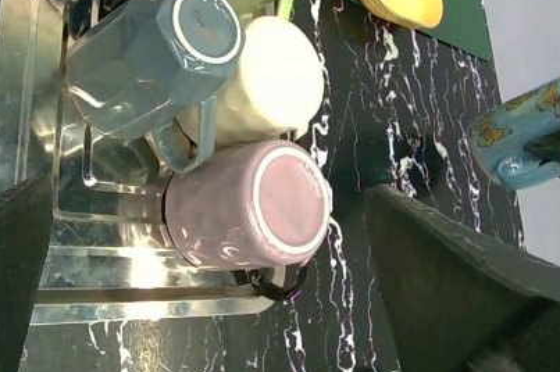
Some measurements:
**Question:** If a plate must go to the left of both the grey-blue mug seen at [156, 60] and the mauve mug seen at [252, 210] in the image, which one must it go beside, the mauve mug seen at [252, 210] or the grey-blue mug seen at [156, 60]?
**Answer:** the grey-blue mug

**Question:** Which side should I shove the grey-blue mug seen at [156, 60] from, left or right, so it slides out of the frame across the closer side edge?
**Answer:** right

